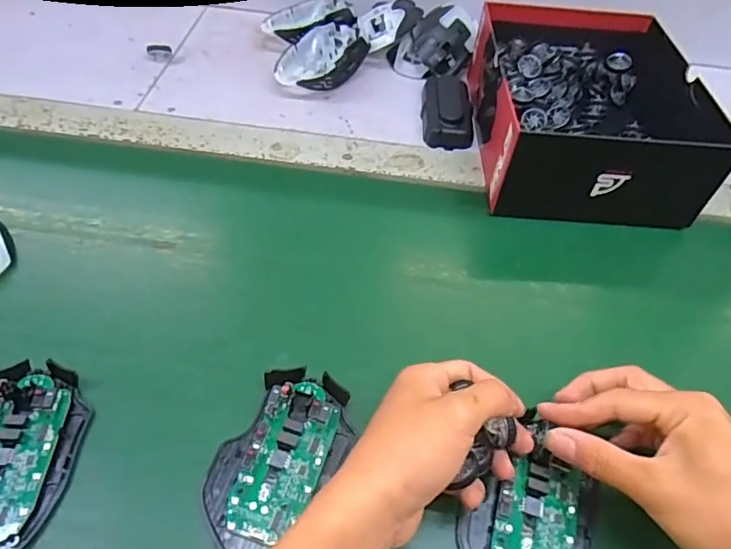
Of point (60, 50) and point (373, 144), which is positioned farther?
point (60, 50)

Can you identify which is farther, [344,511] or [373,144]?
[373,144]

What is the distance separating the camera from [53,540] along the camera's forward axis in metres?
0.292

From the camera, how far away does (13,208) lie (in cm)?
44.0

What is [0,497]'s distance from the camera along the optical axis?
297 millimetres

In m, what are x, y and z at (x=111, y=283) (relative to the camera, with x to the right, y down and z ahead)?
(-0.199, 0.007, 0.410)

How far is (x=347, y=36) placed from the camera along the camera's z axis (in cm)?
60.5

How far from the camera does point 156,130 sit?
1.717 feet

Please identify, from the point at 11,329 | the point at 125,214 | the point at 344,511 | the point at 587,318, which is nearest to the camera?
the point at 344,511

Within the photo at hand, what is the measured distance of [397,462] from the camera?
25.4cm

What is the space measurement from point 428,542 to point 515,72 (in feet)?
1.546

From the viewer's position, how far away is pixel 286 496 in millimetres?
307

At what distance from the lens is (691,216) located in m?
0.474

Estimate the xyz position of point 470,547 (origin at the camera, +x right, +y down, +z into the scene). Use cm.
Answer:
(6.1, 15.8, 30.2)

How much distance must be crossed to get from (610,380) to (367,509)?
0.185 m

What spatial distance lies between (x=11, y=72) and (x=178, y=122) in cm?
20.3

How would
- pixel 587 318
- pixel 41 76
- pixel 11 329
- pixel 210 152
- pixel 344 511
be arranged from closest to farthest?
pixel 344 511 < pixel 11 329 < pixel 210 152 < pixel 41 76 < pixel 587 318

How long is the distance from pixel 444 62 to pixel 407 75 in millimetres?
46

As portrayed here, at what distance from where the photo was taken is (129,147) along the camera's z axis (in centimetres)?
50.3

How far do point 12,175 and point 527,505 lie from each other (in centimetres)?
49.0

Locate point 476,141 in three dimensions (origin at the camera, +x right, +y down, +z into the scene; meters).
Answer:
(0.115, -0.138, 0.544)

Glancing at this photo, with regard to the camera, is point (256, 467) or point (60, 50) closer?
point (256, 467)

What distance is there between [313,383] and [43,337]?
0.200 meters
